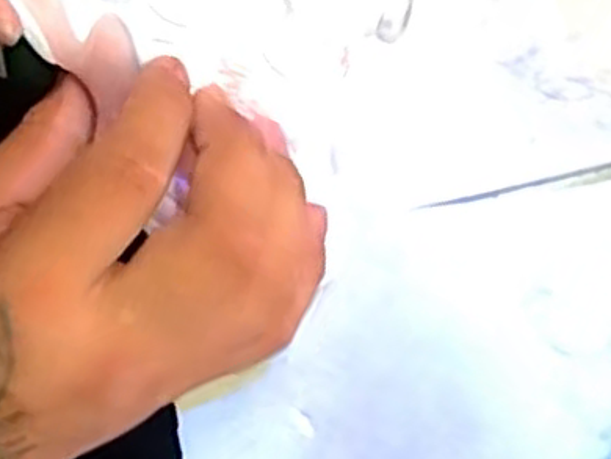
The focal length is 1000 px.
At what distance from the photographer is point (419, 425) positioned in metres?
0.383

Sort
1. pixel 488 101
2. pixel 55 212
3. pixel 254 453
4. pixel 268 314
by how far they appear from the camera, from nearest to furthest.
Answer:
pixel 55 212, pixel 268 314, pixel 254 453, pixel 488 101

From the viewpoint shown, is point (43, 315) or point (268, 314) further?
point (268, 314)

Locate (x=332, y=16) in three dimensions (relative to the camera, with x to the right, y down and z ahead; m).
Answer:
(0.007, -0.061, 0.297)

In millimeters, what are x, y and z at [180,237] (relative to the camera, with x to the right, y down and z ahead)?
(-32, 2, 258)

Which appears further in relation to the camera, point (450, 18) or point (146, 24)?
point (450, 18)

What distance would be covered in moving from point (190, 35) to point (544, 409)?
0.202m

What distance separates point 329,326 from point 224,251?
14.0 centimetres

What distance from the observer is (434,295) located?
0.396 metres

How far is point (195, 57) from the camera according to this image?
29.3 cm

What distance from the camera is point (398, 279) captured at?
0.395 metres

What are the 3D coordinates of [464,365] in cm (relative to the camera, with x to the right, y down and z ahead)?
(6.1, 5.3, 39.0)

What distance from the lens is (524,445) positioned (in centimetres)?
38.2

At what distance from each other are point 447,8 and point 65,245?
239 mm

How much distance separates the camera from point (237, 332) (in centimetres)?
28.0

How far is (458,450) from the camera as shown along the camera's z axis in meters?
0.381

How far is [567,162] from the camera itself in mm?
419

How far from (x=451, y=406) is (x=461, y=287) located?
0.154 feet

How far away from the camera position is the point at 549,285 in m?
0.402

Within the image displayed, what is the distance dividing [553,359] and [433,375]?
4.8cm

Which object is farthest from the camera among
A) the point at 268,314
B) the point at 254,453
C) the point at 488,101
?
the point at 488,101

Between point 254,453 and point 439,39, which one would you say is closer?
point 254,453

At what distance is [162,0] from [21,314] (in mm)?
96
